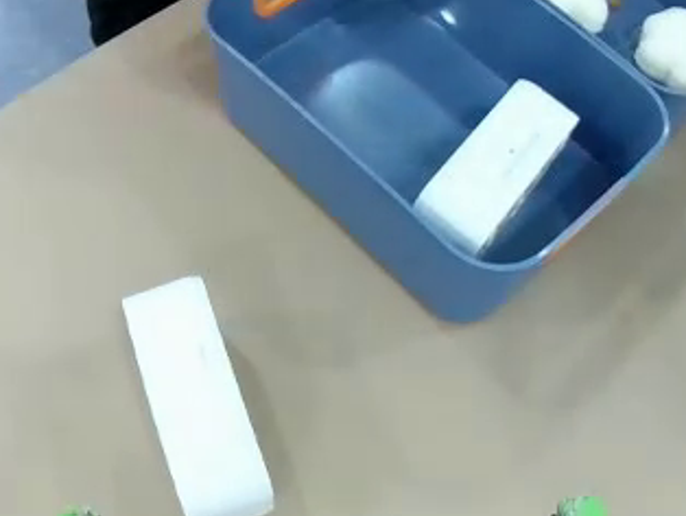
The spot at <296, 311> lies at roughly 50.8 centimetres from the camera.
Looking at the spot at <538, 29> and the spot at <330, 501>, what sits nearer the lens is the spot at <330, 501>.
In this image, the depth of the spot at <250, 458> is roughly 39.4 centimetres.
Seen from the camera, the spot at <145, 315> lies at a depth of 42.4 centimetres.
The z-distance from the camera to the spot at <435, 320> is 51.3 centimetres.
